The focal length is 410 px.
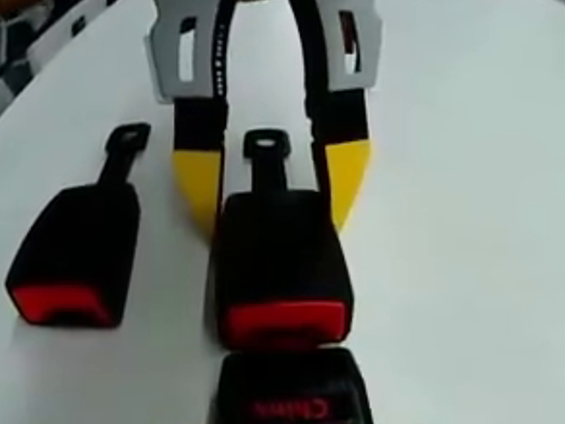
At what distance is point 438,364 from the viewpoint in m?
0.155

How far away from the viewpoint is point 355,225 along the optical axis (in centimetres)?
21.1

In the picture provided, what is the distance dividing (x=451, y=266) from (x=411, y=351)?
5.5cm

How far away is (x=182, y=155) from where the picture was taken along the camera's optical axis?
0.579 ft

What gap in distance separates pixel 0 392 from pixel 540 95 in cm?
48.1

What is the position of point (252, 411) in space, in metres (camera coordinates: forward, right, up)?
(0.110, -0.009, -0.058)

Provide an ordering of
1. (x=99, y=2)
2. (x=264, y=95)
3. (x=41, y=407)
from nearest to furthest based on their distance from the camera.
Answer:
1. (x=41, y=407)
2. (x=264, y=95)
3. (x=99, y=2)

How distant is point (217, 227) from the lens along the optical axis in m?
0.181

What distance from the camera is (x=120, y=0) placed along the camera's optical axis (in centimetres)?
54.1

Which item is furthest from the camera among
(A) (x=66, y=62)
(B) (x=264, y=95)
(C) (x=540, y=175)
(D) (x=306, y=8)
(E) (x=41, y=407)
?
(A) (x=66, y=62)

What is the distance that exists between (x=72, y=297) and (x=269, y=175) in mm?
116

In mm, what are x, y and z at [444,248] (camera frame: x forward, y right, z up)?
(200, 84, -18)

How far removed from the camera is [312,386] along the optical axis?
11.7 centimetres

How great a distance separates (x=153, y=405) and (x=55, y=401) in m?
0.044

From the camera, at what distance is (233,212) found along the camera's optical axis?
0.586 ft

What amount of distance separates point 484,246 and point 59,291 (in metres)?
0.208

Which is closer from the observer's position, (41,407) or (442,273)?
(41,407)

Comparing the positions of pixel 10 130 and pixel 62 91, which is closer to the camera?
pixel 10 130

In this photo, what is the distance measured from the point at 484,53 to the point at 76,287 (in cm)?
46.5

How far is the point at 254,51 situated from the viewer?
0.369 meters

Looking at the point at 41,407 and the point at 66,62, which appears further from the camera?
the point at 66,62

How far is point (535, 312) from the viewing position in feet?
0.565

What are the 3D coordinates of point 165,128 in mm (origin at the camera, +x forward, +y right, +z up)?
(272, -81, 58)
